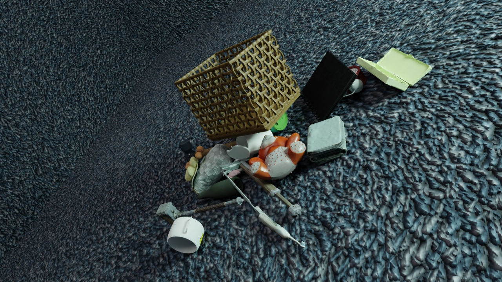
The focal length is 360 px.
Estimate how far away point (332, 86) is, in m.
1.087
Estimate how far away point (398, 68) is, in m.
0.951
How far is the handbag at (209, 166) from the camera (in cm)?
119.0
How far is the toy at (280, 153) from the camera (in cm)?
100.5
